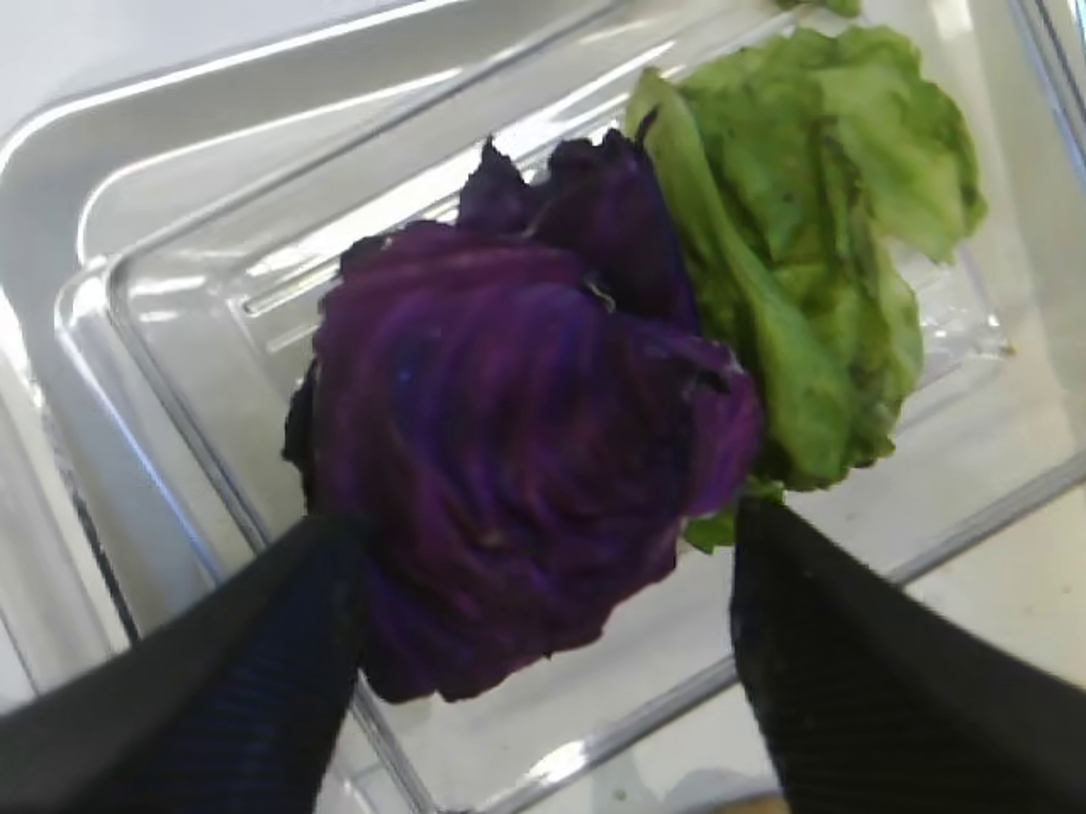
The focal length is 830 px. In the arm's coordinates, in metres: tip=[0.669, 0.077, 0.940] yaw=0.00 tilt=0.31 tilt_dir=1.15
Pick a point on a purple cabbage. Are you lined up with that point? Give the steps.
Purple cabbage: at (511, 460)
Going straight down, the gripper lands at: (515, 481)
Error right in the image ≈ -0.001 m
Error up in the image ≈ 0.005 m
Image right, in the arm's axes = (cos(yaw), sin(yaw)) = (cos(0.00), sin(0.00)) = (1.000, 0.000)
Image up, in the arm's axes = (-sin(yaw), cos(yaw)) = (0.000, 1.000)
Move = error right * image right + error up * image up = -0.001 * (1.000, 0.000) + 0.005 * (0.000, 1.000) = (-0.001, 0.005) m
Target = tip + move = (0.669, 0.077) + (-0.001, 0.005) = (0.668, 0.082) m
Length of the move = sqrt((-0.001)^2 + 0.005^2) = 0.005 m
Lined up (within 0.02 m)? 0.005 < 0.02, so yes
